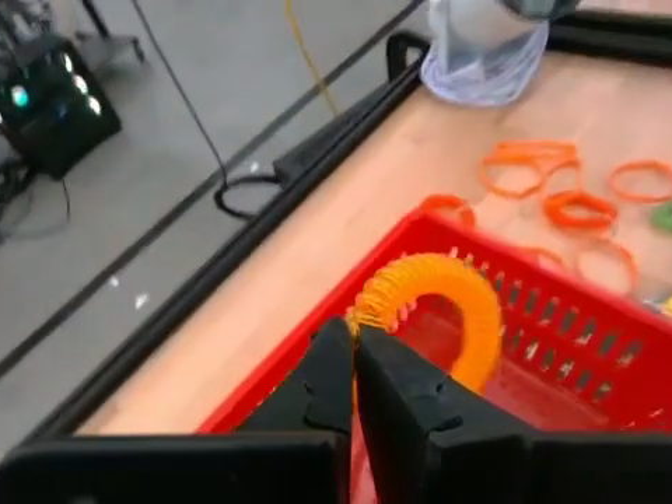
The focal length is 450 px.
Query: I'd like the distance from the camera to the surface at (476, 304).
Result: 12.0 cm.
Query: Please tell me the depth of the surface at (284, 310) as seen from the camera.
Result: 40.9 cm.
Query: how far past the surface at (378, 294) is the surface at (283, 80), depth-wise
Result: 222.7 cm.
Query: Which one is more in the foreground, the surface at (419, 342) or the surface at (616, 137)?
Result: The surface at (419, 342).
Query: Camera-to-surface at (371, 258) range?
Result: 18.6 cm.
Query: How far is it from the surface at (476, 304) over to the surface at (419, 342)?
Result: 10.2 cm.
